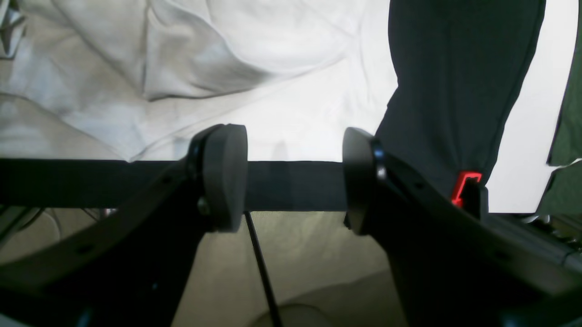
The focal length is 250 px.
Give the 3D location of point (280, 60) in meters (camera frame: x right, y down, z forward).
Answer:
(-0.009, -0.074, 0.178)

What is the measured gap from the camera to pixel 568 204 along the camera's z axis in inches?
18.00

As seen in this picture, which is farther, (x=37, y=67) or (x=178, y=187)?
(x=37, y=67)

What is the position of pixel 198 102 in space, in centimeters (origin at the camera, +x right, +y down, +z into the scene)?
(-6.7, -4.3, 17.7)

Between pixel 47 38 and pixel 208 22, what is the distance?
0.093 m

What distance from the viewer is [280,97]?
0.660 feet

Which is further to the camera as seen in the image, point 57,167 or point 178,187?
point 57,167

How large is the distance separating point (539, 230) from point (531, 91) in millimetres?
497

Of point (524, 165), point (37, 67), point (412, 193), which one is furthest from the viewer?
point (524, 165)

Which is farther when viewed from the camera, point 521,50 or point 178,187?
point 521,50

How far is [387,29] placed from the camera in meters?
0.214

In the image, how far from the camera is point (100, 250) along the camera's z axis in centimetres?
5.3

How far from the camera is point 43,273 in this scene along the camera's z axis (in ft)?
0.152

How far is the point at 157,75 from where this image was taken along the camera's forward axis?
15.5 cm

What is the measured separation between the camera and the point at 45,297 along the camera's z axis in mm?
41

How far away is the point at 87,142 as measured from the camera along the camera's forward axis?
16.7cm

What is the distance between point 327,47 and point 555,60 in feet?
1.104

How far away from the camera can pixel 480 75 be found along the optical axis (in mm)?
270

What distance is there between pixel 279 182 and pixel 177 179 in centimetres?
14.9

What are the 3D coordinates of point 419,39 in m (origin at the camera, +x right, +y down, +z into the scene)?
(0.117, -0.114, 0.228)

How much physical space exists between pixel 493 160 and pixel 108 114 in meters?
0.395

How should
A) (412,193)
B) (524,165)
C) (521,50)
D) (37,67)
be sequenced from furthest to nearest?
(524,165) > (521,50) > (37,67) > (412,193)

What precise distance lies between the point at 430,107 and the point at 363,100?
83 mm
